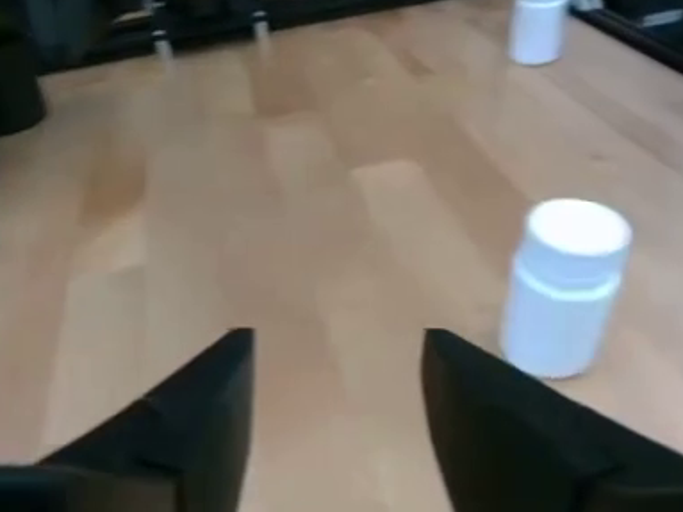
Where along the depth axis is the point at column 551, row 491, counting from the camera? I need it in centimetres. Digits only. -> 6.6
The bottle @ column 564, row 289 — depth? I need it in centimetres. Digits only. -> 23.4
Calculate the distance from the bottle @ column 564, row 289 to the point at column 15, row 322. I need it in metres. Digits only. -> 0.278
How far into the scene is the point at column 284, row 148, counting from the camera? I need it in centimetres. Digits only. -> 43.5
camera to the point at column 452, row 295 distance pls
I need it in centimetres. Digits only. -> 30.7
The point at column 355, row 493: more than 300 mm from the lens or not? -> No
